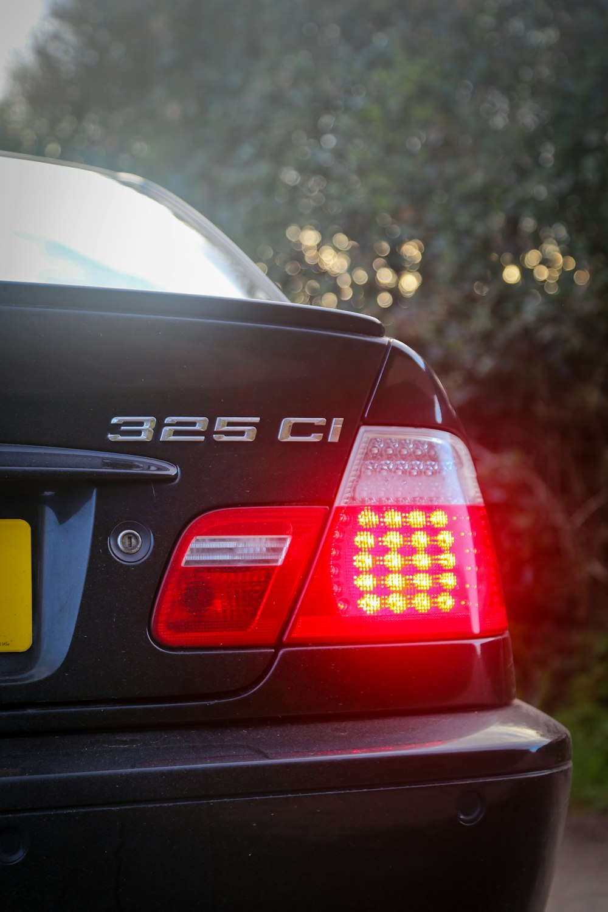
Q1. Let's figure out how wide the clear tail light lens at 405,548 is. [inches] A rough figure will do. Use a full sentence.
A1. The clear tail light lens at 405,548 measures 7 inches across.

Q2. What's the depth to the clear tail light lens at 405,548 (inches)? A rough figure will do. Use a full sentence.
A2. The camera is separated from the clear tail light lens at 405,548 by 46 inches.

